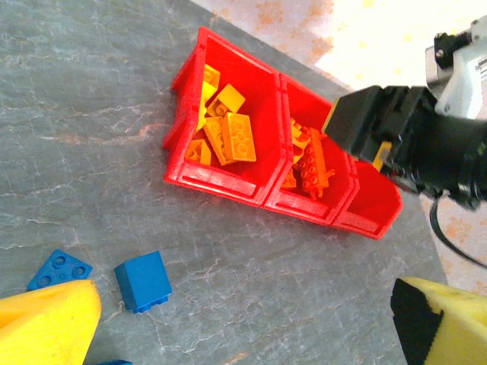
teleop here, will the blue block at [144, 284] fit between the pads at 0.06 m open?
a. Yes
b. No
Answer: a. Yes
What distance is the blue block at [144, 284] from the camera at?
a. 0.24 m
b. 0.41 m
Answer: a. 0.24 m
